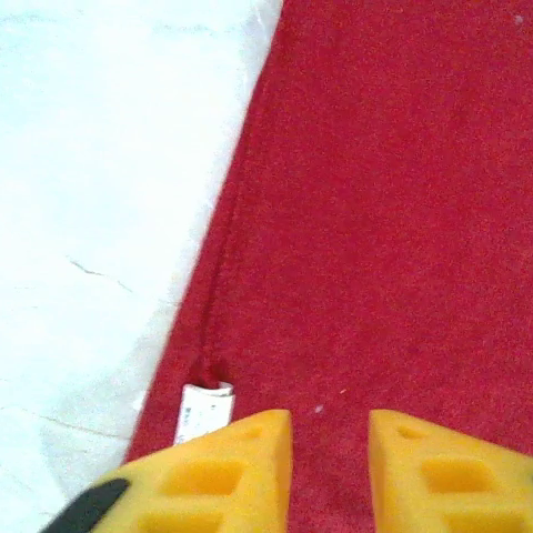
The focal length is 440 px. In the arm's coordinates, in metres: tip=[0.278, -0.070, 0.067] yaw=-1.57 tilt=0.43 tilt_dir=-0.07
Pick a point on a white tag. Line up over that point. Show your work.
White tag: pixel (205, 408)
Going straight down, the gripper lands at: (324, 371)
Gap right in the image: about -0.038 m
Gap up in the image: about -0.012 m
Image right, in the arm's axes = (cos(yaw), sin(yaw)) = (cos(-1.57), sin(-1.57)) = (0.001, -1.000)
Image up, in the arm's axes = (-sin(yaw), cos(yaw)) = (1.000, 0.001)
Move = gap right * image right + gap up * image up = -0.038 * (0.001, -1.000) + (-0.012) * (1.000, 0.001) = (-0.012, 0.038) m
Target = tip + move = (0.278, -0.070) + (-0.012, 0.038) = (0.266, -0.032) m
Distance to move = sqrt((-0.012)^2 + 0.038^2) = 0.040 m
Lined up already (within 0.02 m)? 0.040 >= 0.02, so no
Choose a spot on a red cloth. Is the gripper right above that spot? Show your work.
Red cloth: pixel (445, 243)
Going straight down, the gripper lands at: (324, 371)
Gap right in the image: about 0.040 m
Gap up in the image: about 0.042 m
Image right, in the arm's axes = (cos(yaw), sin(yaw)) = (cos(-1.57), sin(-1.57)) = (0.001, -1.000)
Image up, in the arm's axes = (-sin(yaw), cos(yaw)) = (1.000, 0.001)
Move = gap right * image right + gap up * image up = 0.040 * (0.001, -1.000) + 0.042 * (1.000, 0.001) = (0.042, -0.040) m
Target = tip + move = (0.278, -0.070) + (0.042, -0.040) = (0.320, -0.110) m
Distance to move = sqrt(0.042^2 + (-0.040)^2) = 0.058 m
Lined up (within 0.02 m)? 0.058 >= 0.02, so no
